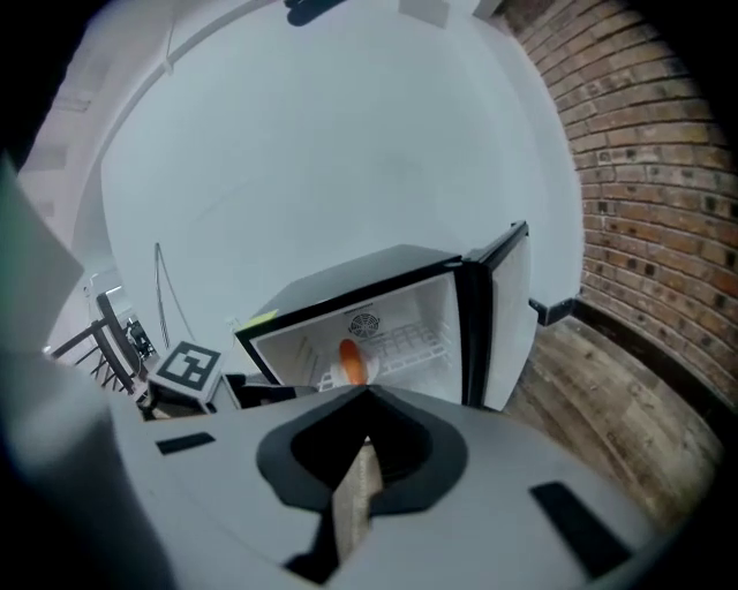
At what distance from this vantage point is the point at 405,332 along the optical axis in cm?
48.9

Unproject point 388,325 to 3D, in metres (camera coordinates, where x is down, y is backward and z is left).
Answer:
(0.089, -0.513, -0.053)

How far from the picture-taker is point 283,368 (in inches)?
12.79

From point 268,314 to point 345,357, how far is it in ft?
0.668

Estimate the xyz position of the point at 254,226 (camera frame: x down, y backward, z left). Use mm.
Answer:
(-253, -540, 422)

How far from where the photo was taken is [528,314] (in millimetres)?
446

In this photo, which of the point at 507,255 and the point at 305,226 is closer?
the point at 507,255

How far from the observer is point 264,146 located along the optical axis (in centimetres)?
44.2

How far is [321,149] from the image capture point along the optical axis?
461 mm

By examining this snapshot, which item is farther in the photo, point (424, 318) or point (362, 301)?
point (424, 318)

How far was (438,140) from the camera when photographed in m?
0.452

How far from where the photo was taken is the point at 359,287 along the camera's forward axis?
0.866 feet

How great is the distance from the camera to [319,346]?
51.4 cm

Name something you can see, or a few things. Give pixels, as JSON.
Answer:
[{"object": "brick wall", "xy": [646, 151]}]

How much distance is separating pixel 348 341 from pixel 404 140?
65.8 cm

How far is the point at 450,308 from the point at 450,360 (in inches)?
6.07

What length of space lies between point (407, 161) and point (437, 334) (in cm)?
54.3

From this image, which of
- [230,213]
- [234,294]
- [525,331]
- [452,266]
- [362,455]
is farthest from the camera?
[234,294]
